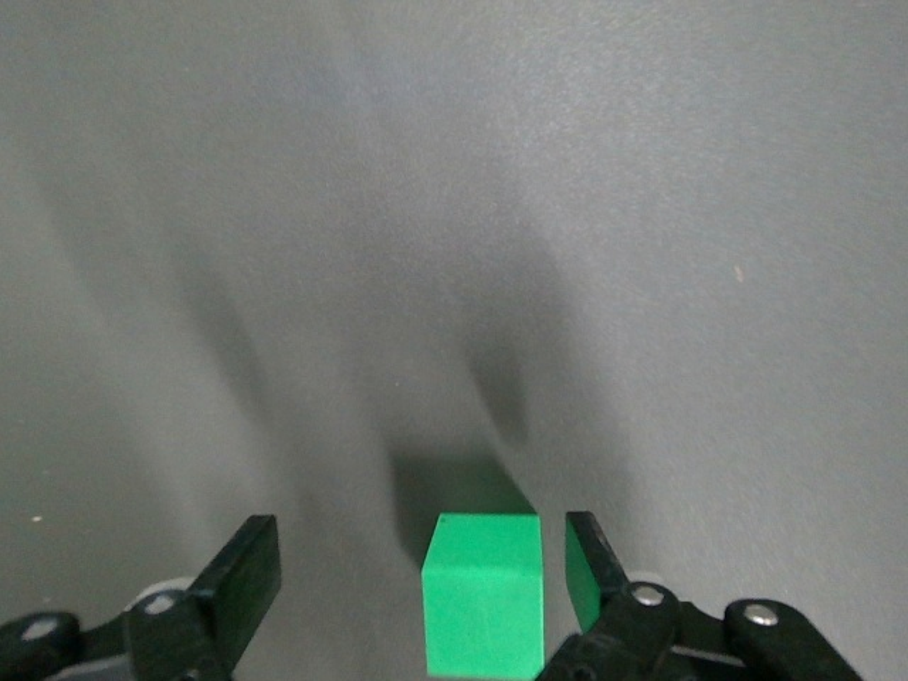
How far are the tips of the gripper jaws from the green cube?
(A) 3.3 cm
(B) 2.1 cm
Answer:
(B)
